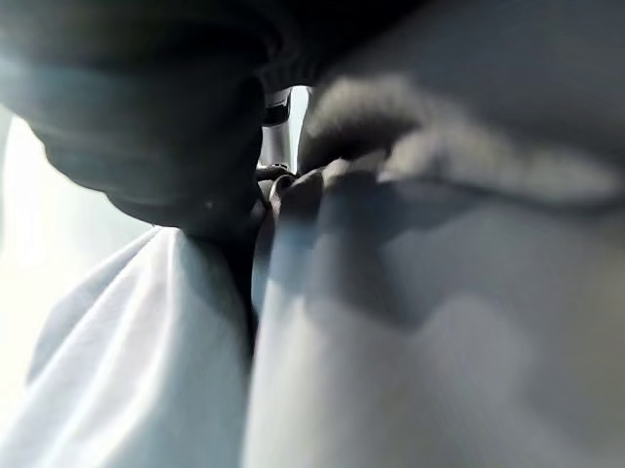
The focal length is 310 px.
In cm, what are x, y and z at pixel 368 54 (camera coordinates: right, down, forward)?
(1.8, -4.8, 7.6)

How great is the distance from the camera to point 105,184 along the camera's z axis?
7.7cm

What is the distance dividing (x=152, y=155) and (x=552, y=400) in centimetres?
9.1

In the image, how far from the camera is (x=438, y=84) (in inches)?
2.65

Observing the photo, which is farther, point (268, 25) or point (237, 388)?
point (237, 388)

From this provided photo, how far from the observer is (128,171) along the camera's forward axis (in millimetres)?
76

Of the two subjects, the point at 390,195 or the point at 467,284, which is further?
the point at 390,195

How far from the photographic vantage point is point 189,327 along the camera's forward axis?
0.264ft

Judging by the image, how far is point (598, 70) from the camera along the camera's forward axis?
4.7 cm

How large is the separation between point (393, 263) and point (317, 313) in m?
0.023

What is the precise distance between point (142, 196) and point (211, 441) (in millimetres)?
62

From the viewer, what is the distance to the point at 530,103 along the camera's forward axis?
0.056 metres

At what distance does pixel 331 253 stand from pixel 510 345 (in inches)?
1.55

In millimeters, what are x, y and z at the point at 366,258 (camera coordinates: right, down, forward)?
(17, 2, 75)

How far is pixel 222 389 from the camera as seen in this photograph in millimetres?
72

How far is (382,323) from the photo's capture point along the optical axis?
6.5 centimetres

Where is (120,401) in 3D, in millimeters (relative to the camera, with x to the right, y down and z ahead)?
(-40, 34, 70)

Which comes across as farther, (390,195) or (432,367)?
(390,195)

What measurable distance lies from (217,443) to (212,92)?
7.0 centimetres

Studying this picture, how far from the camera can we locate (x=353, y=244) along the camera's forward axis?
0.076 meters

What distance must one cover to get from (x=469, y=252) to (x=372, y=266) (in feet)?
0.067
